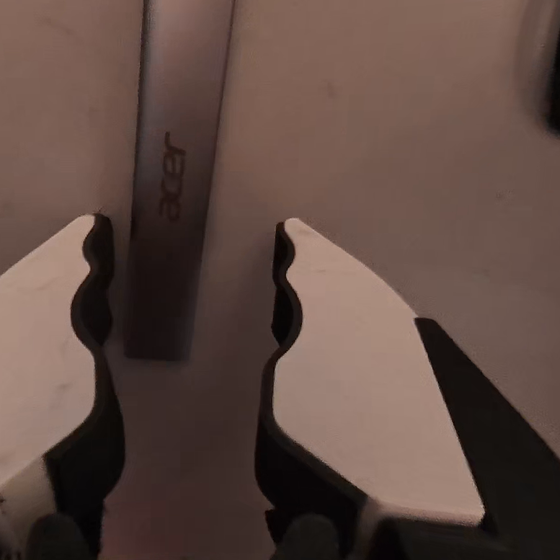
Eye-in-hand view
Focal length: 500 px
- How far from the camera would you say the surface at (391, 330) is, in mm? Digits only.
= 95
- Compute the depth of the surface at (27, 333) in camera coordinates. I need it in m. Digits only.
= 0.082
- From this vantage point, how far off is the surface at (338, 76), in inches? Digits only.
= 5.5
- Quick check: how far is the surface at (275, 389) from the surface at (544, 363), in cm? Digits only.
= 18.3
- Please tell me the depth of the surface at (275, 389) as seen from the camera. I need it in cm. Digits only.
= 8.0
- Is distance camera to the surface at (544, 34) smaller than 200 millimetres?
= yes
